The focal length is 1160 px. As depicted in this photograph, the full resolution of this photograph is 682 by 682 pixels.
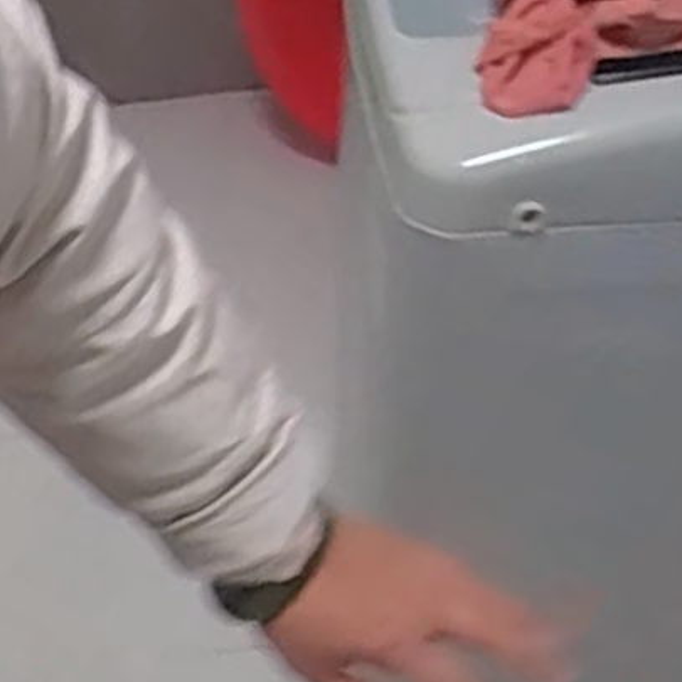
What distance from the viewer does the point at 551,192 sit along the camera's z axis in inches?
29.10

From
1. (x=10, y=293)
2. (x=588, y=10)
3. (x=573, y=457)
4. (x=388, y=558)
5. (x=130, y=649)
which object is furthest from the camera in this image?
(x=130, y=649)

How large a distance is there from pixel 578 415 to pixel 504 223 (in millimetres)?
168

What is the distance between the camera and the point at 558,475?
892 millimetres

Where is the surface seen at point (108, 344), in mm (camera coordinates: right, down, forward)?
(-88, 1, 433)

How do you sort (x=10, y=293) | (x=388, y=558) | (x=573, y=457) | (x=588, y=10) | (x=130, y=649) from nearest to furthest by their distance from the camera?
(x=10, y=293) → (x=388, y=558) → (x=588, y=10) → (x=573, y=457) → (x=130, y=649)

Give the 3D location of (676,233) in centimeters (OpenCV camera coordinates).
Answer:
(20.5, -6.4, 75.9)

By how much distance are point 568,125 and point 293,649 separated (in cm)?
36.8

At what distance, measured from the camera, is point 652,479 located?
87.2 centimetres

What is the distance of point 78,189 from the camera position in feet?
1.341

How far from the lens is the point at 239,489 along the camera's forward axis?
0.488 metres

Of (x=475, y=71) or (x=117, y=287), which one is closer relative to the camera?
(x=117, y=287)

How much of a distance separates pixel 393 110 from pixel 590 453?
288 millimetres

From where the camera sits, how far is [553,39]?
755 millimetres

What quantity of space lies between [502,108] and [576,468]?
281 millimetres

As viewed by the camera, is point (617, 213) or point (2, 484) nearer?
point (617, 213)

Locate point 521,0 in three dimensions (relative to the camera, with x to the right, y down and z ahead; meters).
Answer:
(0.107, -0.206, 0.757)

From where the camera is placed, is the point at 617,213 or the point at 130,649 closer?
the point at 617,213

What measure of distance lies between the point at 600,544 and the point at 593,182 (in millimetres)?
327

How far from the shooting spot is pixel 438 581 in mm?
546

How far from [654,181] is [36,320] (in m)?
0.446

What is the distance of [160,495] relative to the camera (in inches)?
18.80

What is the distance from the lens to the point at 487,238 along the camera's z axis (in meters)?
0.748
